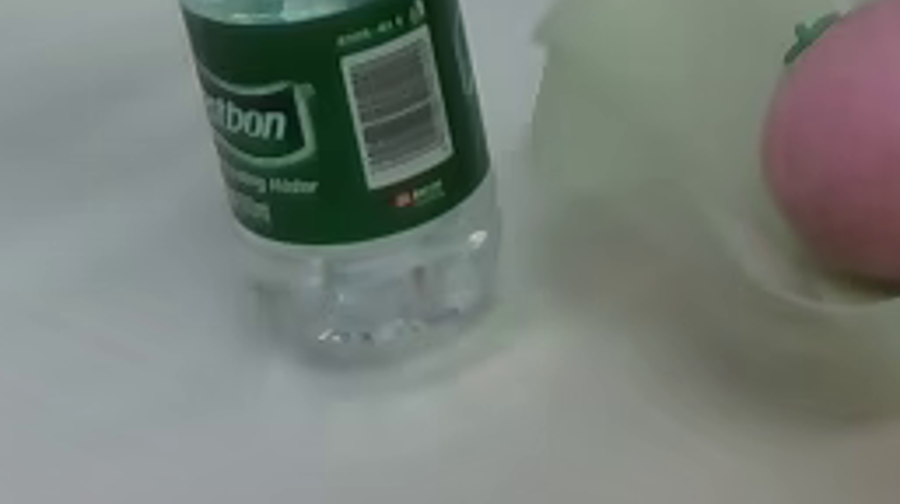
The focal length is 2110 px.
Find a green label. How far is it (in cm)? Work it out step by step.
Pixel: (344, 117)
Opposite edges: (214, 143), (470, 83)
Size in the image = sqrt((470 - 214)^2 + (143 - 83)^2) = 263 px
True size ≈ 5.9 cm
Distance = focal length * true size / size in the image = 2110 * 5.9 / 263 = 47.3 cm
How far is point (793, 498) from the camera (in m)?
0.399
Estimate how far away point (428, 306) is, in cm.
47.4
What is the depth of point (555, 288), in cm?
48.7
